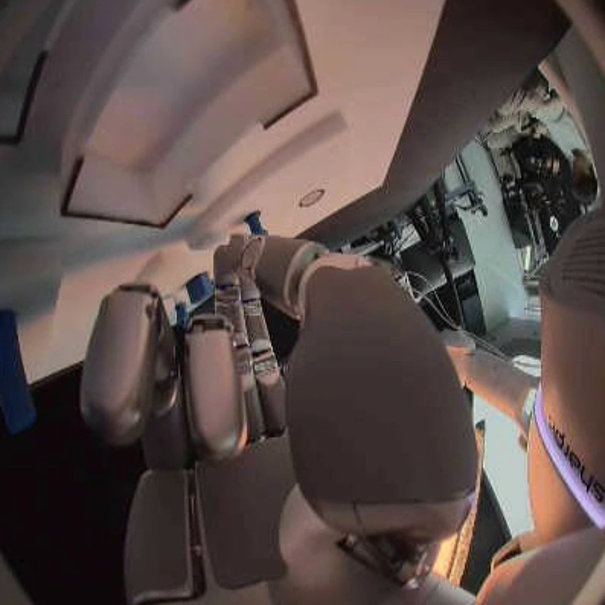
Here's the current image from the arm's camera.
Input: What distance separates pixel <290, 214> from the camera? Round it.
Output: 17 centimetres
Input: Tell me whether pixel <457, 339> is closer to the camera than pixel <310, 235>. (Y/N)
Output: N
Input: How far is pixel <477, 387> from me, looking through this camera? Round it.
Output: 38 centimetres
